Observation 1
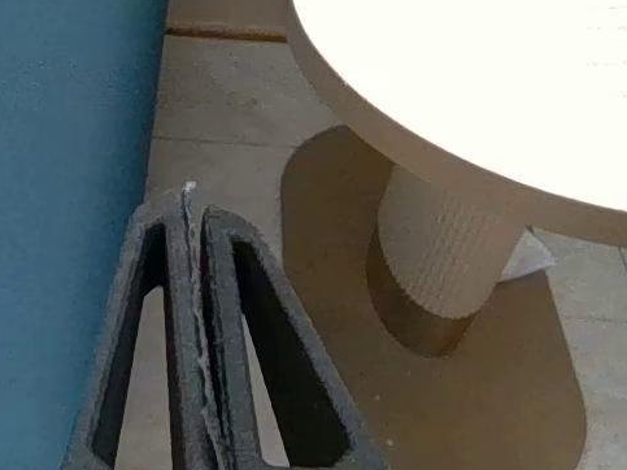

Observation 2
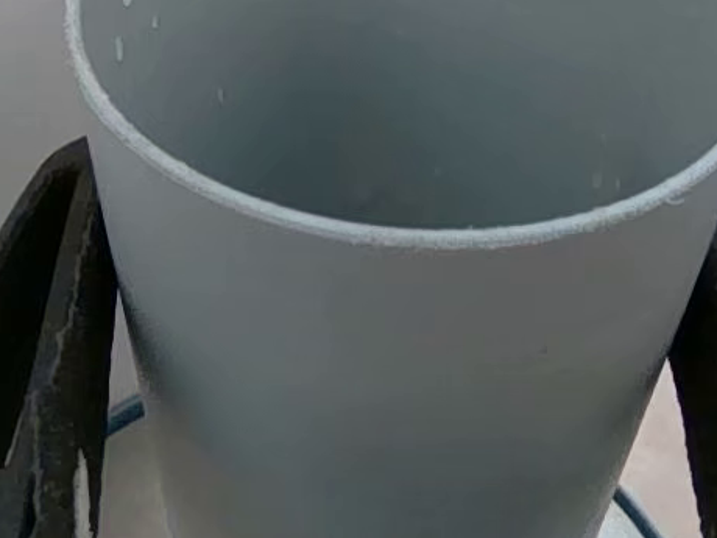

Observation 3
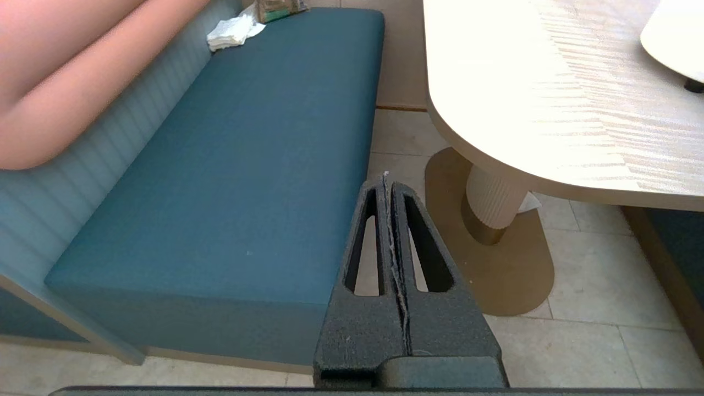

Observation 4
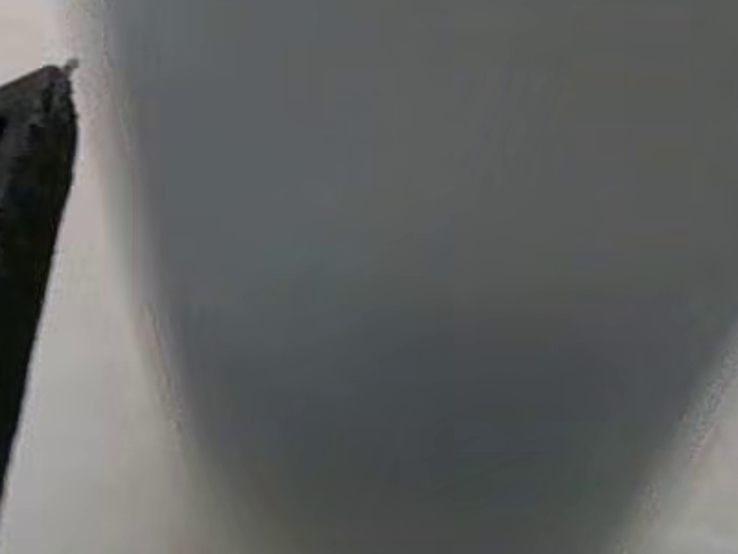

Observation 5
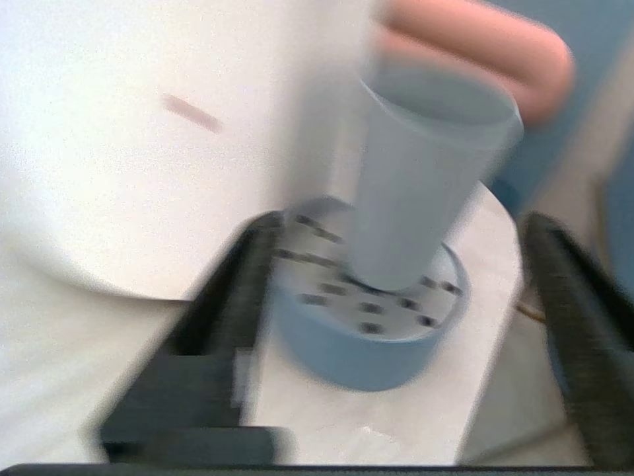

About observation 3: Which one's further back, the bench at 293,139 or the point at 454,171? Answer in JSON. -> {"answer": "point at 454,171"}
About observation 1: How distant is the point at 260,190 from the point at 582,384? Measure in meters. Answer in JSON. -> {"answer_m": 0.53}
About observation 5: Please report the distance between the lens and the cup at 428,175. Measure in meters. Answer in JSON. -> {"answer_m": 0.20}
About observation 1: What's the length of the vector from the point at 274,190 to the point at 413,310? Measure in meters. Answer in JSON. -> {"answer_m": 0.32}
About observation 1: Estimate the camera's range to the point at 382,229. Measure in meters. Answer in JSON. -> {"answer_m": 1.20}
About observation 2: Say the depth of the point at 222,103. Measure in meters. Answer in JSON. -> {"answer_m": 0.13}
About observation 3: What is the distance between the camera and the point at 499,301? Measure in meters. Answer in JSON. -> {"answer_m": 1.00}
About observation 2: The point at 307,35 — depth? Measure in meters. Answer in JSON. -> {"answer_m": 0.14}
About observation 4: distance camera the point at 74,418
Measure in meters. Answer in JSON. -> {"answer_m": 0.17}
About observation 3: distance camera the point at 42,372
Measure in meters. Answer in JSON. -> {"answer_m": 0.88}
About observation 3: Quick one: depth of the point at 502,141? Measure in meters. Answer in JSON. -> {"answer_m": 0.35}
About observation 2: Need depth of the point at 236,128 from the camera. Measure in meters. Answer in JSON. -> {"answer_m": 0.14}
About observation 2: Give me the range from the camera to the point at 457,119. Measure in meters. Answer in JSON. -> {"answer_m": 0.15}
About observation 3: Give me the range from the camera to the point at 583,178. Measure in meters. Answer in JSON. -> {"answer_m": 0.32}
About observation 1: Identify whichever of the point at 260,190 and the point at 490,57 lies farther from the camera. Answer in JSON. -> {"answer": "point at 260,190"}
